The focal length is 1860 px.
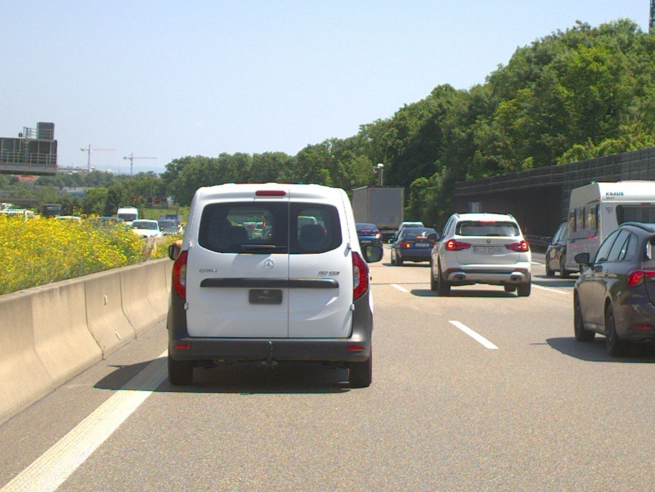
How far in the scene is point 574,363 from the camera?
782 inches

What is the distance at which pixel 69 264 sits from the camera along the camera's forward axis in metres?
18.1

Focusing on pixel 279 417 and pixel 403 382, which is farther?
pixel 403 382

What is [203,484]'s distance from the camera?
1066 cm

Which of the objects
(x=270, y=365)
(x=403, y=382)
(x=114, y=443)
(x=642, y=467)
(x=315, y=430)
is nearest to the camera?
(x=642, y=467)

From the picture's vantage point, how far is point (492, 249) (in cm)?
3605

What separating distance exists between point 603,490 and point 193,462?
2.61 metres

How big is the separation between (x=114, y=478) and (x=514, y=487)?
7.61 ft

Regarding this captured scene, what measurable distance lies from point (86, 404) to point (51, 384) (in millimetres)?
346

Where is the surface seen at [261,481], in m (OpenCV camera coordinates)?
(-0.38, 1.34, 10.66)

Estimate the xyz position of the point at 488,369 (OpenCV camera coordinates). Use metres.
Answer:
(1.64, 1.24, 18.77)

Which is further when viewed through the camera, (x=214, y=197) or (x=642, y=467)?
(x=214, y=197)

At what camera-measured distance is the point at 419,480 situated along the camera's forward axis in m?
10.9

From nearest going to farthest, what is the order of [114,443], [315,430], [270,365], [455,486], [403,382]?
[455,486]
[114,443]
[315,430]
[270,365]
[403,382]

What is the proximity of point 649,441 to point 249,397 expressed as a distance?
13.4 feet

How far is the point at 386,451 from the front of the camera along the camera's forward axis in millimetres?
12177

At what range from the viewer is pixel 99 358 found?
1789cm

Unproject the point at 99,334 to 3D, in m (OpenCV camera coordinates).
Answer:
(-2.30, 0.89, 18.78)

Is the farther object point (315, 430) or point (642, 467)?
point (315, 430)

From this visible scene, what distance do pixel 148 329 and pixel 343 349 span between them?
8.00 metres

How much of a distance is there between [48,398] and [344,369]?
239cm

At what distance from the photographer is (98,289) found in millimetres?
19129

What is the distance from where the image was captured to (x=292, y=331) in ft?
49.6
